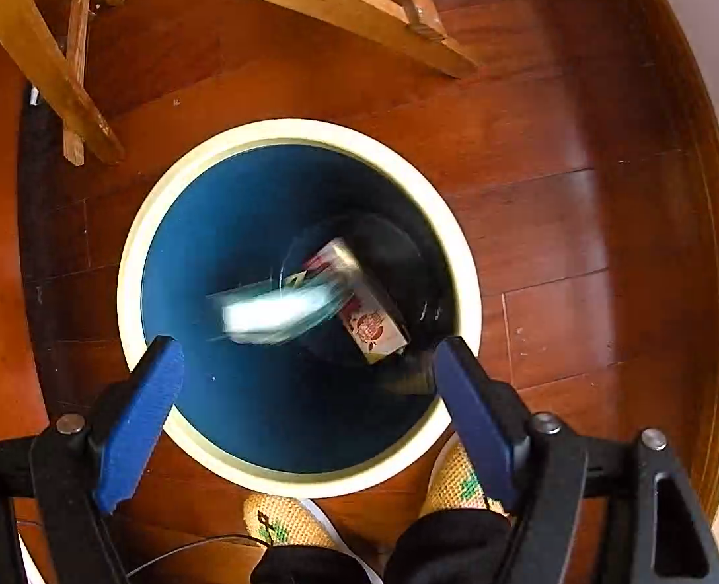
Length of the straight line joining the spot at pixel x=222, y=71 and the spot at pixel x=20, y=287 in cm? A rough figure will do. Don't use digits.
forty-two centimetres

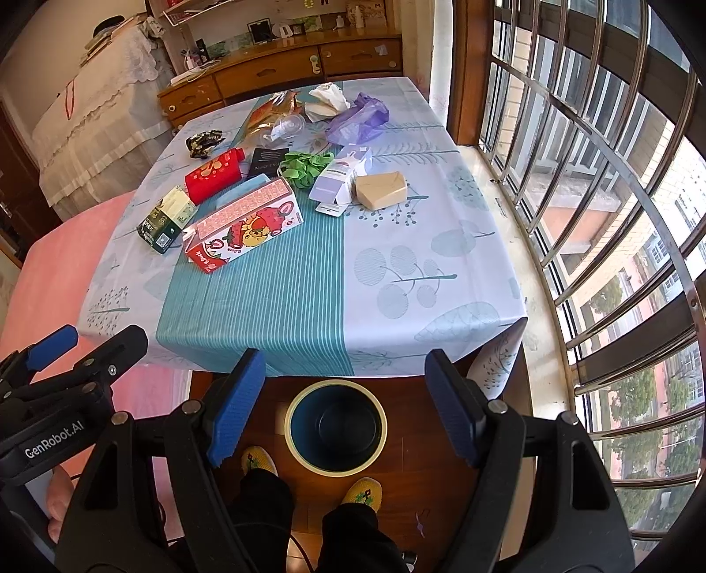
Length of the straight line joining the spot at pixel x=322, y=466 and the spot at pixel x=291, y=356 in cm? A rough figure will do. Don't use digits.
forty-seven centimetres

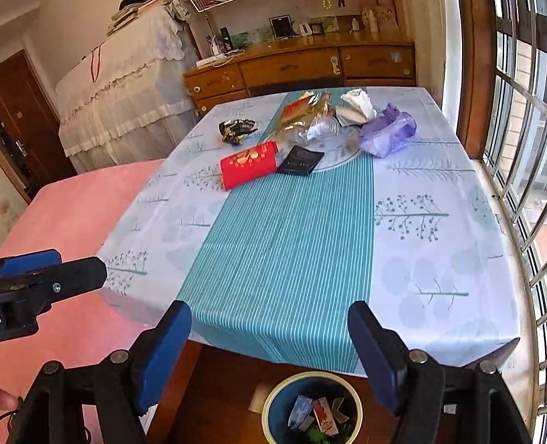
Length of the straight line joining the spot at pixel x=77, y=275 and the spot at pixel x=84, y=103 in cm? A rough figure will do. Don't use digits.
two hundred twenty-six centimetres

